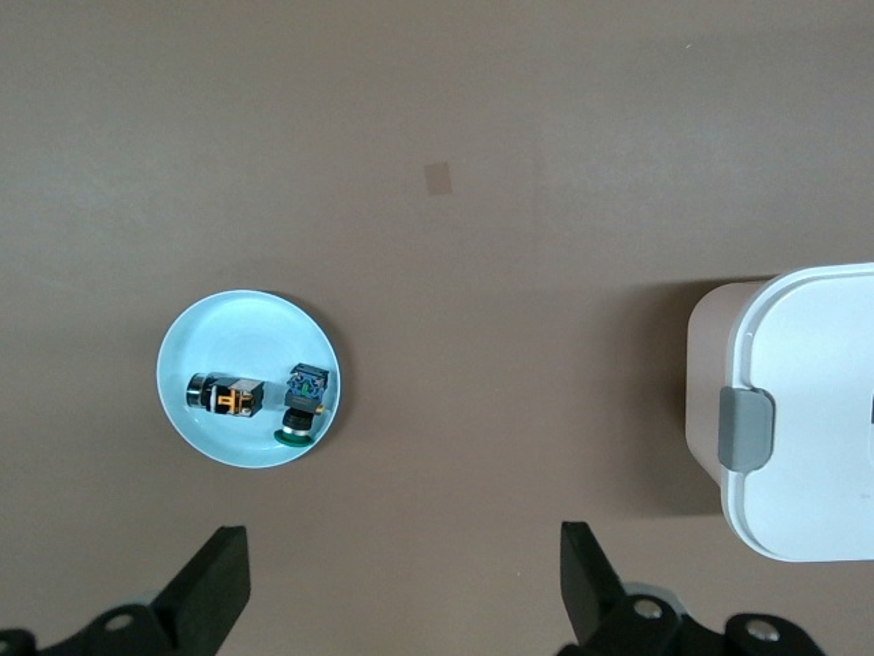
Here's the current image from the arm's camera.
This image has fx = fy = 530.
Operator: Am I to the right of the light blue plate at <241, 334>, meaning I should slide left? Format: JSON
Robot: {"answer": true}
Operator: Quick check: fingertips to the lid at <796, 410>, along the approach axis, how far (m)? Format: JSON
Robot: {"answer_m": 0.229}
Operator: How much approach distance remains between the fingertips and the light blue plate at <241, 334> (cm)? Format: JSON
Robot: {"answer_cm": 37.8}
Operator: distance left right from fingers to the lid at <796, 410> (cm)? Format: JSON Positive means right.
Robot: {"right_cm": 27.7}
